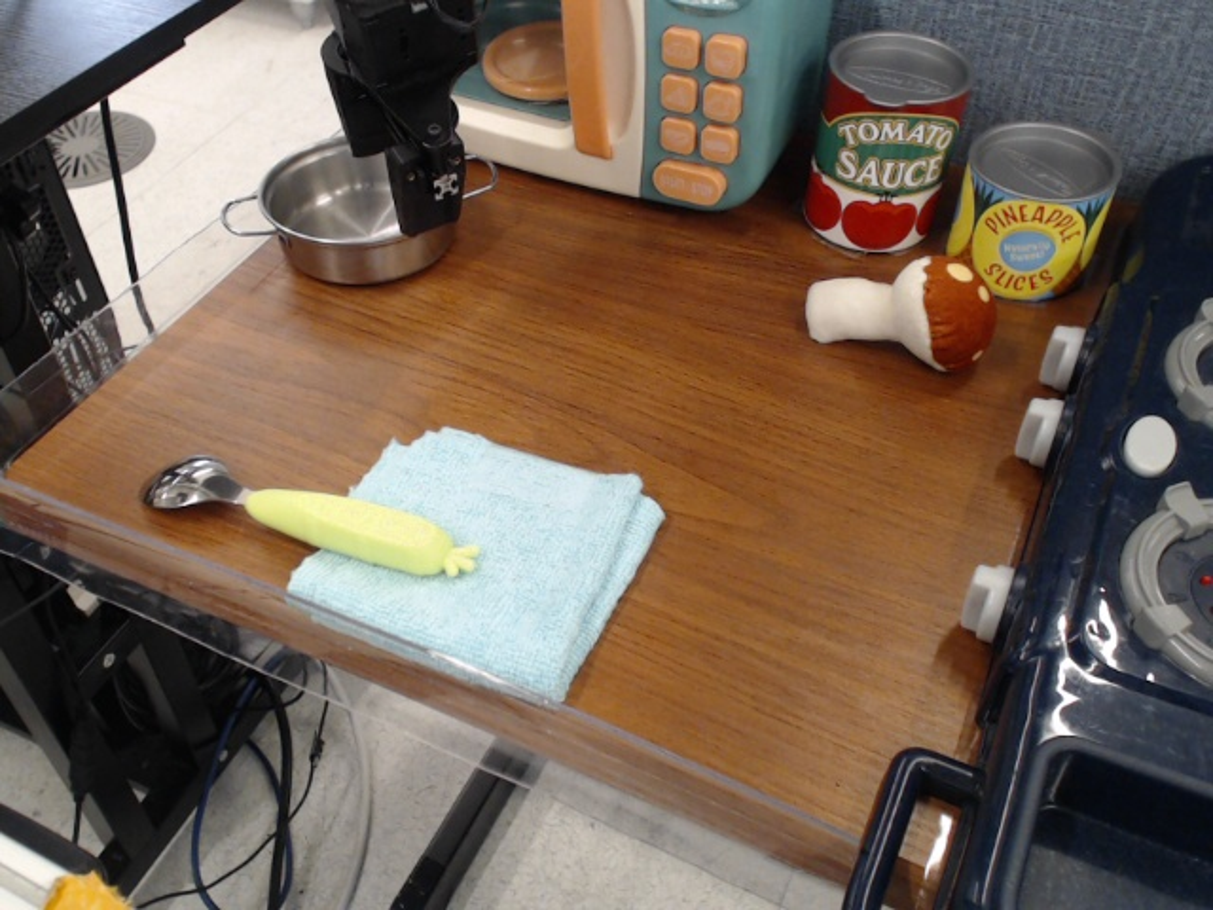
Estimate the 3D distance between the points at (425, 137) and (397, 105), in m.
0.02
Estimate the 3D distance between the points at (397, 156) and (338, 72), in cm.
6.0
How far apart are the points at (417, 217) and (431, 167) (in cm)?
3.0
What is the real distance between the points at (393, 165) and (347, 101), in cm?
6.3
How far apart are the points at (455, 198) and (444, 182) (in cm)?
3.2
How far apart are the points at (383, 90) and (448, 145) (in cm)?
3.8
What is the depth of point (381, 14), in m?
0.42
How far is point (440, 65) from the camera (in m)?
0.45
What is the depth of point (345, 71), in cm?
48.4
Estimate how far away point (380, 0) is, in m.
0.41
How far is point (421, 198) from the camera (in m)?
0.47
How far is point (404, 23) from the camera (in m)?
0.43
